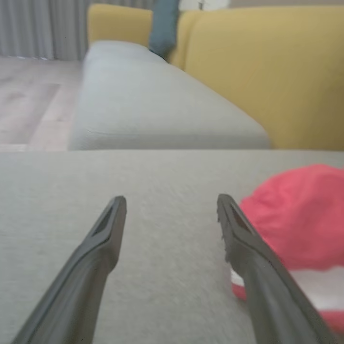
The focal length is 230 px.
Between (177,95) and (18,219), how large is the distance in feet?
2.055

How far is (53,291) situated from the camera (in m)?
0.061

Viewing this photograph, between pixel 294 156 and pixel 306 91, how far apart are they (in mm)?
268

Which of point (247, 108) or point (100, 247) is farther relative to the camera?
point (247, 108)

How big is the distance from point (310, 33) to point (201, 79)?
0.689 meters

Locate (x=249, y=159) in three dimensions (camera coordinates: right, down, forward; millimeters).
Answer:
(137, -22, 419)

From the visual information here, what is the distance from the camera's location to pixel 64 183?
0.966 feet

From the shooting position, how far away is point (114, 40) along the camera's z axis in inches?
96.84

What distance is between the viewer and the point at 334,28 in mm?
568

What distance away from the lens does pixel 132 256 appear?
208 millimetres

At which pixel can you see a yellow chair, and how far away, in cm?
[294, 71], 66.2 cm

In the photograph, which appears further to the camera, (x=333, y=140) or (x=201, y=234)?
(x=333, y=140)

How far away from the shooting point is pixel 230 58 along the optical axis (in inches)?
39.18

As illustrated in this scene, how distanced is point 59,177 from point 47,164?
0.045 m

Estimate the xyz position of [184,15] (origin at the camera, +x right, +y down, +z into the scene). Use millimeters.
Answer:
(86, -1067, 1616)

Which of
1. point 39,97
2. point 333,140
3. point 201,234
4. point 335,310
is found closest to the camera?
point 335,310

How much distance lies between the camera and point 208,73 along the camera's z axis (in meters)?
1.178

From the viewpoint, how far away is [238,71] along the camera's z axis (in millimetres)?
926
